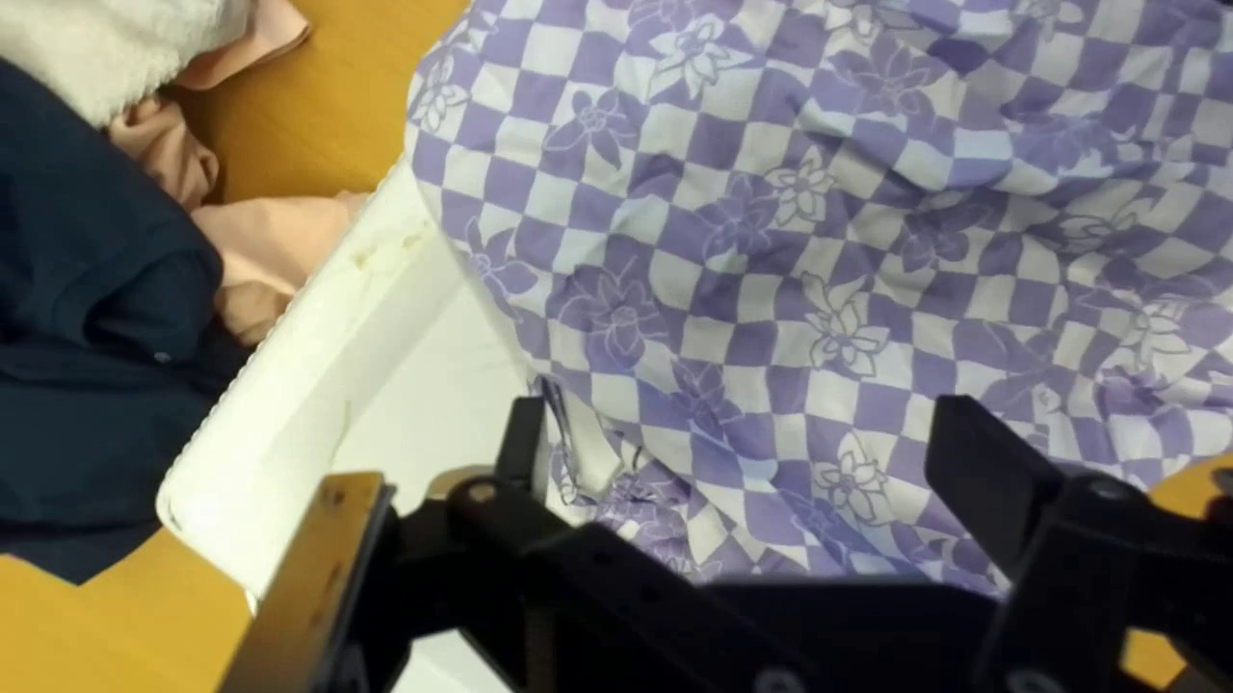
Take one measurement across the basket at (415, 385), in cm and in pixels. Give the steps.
Real size: about 14.1 cm
Edges: (240, 584), (469, 279)
Size in the image = sqrt((469 - 240)^2 + (584 - 279)^2) = 381 px
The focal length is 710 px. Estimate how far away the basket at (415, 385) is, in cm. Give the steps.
Distance from the camera = focal length * real size / size in the image = 710 * 14.1 / 381 = 26.3 cm
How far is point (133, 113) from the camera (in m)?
0.309
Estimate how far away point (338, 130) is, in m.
0.386
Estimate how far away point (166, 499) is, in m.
0.257
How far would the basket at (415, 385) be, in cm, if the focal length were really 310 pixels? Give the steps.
Distance from the camera = focal length * real size / size in the image = 310 * 14.1 / 381 = 11.5 cm
